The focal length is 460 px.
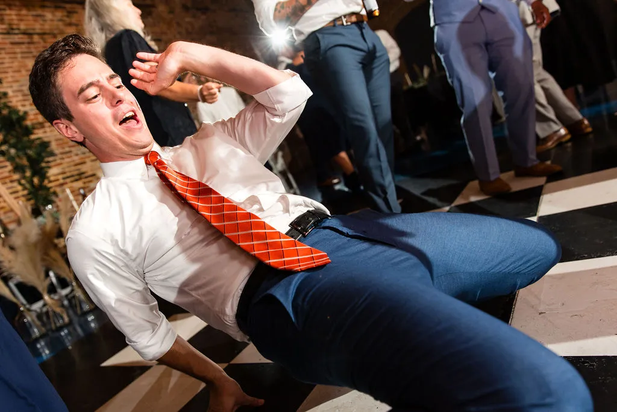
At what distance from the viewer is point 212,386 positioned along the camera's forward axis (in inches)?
42.6

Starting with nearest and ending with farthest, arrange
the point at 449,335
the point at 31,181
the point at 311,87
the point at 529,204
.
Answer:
the point at 449,335 < the point at 529,204 < the point at 311,87 < the point at 31,181

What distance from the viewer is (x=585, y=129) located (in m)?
2.31

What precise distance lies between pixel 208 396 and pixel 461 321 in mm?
895

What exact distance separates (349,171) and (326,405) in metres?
1.74

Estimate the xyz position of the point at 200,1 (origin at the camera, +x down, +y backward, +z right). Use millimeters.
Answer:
(-955, -2141, -503)

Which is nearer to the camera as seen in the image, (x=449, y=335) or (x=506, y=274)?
(x=449, y=335)

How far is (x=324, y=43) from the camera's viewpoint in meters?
1.80

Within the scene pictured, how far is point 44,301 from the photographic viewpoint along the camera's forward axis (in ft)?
8.10

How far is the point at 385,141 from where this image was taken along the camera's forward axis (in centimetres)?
203

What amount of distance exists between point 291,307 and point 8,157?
2.74 m

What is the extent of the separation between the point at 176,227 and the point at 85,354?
1.33m

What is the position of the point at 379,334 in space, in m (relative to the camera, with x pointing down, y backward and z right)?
(0.18, -0.66, 0.10)

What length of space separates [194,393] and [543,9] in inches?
87.6

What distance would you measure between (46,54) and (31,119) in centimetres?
272

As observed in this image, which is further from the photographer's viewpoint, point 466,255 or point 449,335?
point 466,255

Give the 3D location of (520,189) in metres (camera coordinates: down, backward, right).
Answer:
(-0.07, -1.87, 0.87)

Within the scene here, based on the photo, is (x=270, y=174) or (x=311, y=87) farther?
(x=311, y=87)

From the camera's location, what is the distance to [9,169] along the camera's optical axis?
10.3 ft

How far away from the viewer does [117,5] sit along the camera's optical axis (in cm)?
181

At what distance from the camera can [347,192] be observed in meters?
2.68

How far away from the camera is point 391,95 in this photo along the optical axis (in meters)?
2.63

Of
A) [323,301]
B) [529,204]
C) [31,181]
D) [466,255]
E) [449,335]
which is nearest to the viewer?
[449,335]
